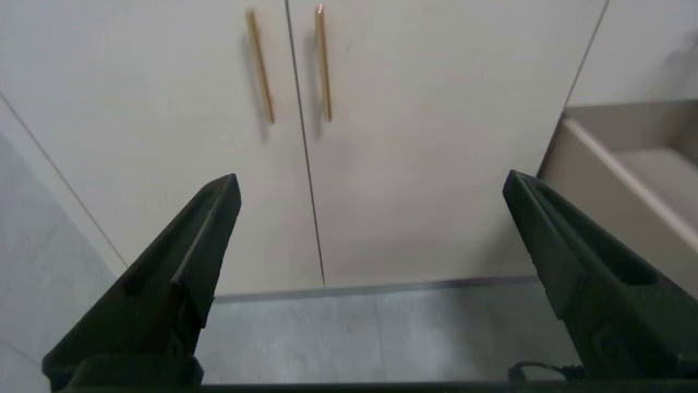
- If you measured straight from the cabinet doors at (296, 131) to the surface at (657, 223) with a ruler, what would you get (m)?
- 0.475m.
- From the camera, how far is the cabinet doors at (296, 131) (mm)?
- 527mm.
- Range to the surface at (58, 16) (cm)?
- 39.9cm.
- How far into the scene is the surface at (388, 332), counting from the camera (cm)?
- 84.0cm.
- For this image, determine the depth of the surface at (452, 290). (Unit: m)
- 0.915m.
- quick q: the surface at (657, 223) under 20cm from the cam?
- No.
